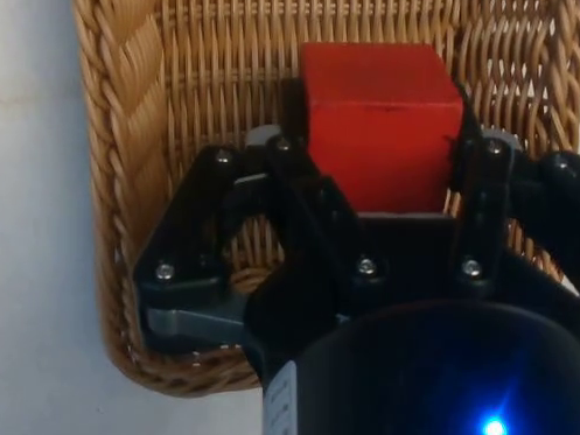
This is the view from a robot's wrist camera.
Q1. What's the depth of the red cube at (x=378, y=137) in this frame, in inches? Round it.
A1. The camera is 8 in from the red cube at (x=378, y=137).

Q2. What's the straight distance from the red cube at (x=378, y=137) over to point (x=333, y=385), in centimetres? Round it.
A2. About 10 cm, straight-line.

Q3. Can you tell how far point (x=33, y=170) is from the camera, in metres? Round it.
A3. Roughly 0.30 m from the viewpoint.

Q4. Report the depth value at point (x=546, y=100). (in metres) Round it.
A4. Close to 0.28 m.

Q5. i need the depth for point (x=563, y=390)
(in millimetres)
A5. The depth is 111 mm.

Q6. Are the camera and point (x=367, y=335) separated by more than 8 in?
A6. nope

